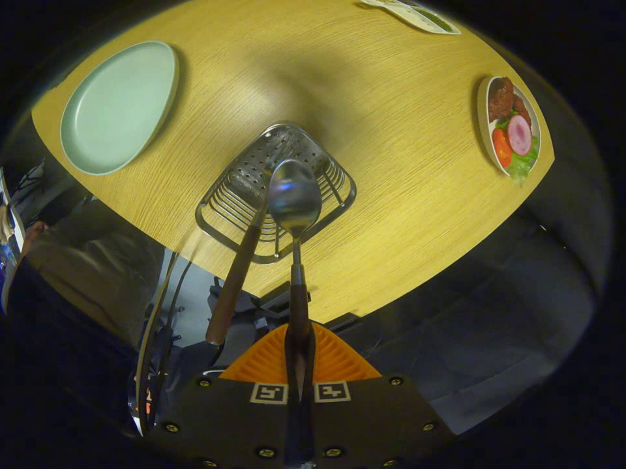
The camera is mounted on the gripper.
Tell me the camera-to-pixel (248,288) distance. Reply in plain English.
About 13.8 inches.
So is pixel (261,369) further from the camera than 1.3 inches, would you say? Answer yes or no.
yes
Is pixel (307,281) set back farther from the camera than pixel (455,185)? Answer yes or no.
yes
